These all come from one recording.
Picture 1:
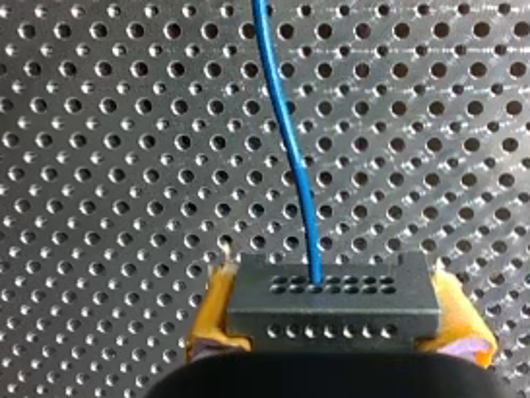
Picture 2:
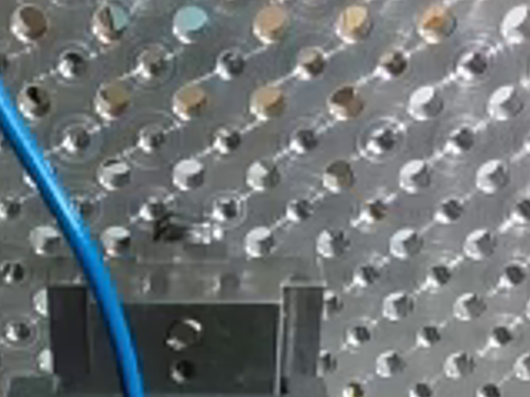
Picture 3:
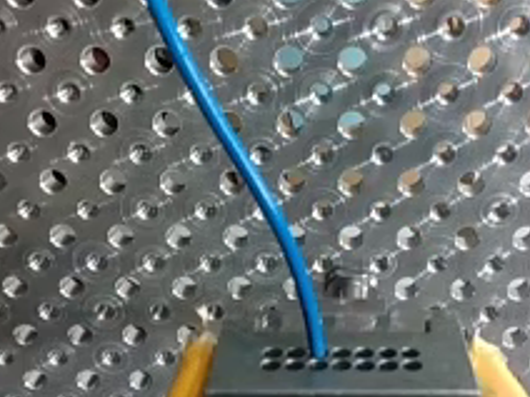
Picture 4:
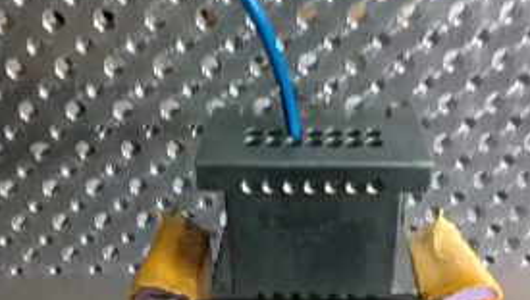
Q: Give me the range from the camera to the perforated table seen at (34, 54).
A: It's roughly 245 mm from the lens.
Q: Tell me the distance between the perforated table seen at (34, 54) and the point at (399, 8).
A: Straight line: 150 mm.
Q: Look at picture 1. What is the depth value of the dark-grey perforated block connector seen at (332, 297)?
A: Approximately 111 mm.
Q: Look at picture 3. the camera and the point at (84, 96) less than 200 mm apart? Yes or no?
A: no
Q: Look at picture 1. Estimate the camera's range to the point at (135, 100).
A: Depth: 333 mm.
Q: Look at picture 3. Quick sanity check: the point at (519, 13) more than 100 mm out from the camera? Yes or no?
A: yes
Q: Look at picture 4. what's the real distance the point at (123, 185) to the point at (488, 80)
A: Estimated: 171 mm.
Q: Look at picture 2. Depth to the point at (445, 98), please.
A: About 268 mm.
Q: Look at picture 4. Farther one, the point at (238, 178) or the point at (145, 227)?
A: The point at (145, 227), it's more distant.
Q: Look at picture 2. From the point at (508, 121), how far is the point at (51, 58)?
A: Around 119 mm.
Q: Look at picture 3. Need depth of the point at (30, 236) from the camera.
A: Depth: 272 mm.
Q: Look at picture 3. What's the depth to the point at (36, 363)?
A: 292 mm or so.
